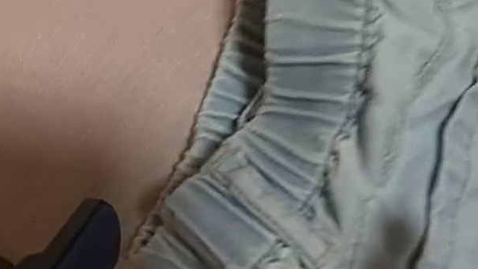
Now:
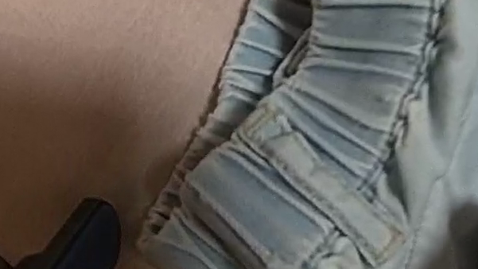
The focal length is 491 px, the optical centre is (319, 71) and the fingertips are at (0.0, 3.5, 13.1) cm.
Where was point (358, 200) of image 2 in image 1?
[298, 219]
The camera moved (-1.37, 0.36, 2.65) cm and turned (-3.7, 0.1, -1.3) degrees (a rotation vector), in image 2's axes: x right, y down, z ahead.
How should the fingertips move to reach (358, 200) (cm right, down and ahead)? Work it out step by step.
In image 1: (298, 219)
Lens distortion: small
Without the rotation = (298, 219) rotated by (3.7, -0.1, 1.3) degrees = (295, 185)
Shift in x = 295 - 358 = -63 px
Pixels from centre = 295 - 319 = -24 px
Depth = (focal length * move right - pixels from centre * move ahead) / shift = (491 * (-1.37) - (-24) * 2.65) / (-63) = (-672.67 - (-63.6)) / (-63) = -609.07 / (-63) = 9.7 cm
Right of the camera = (x - centre x) * depth / focal length = (358 - 319) * 9.7 / 491 = 0.8 cm
Down from the camera = (y - centre y) * depth / focal length = (200 - 71) * 9.7 / 491 = 2.5 cm
Offset = (right, down, depth) - fingertips = (0.8, 2.5, 9.7) - (0.0, 3.5, 13.1) = (0.8, -1.0, -3.4) cm
Between the fingers? maybe
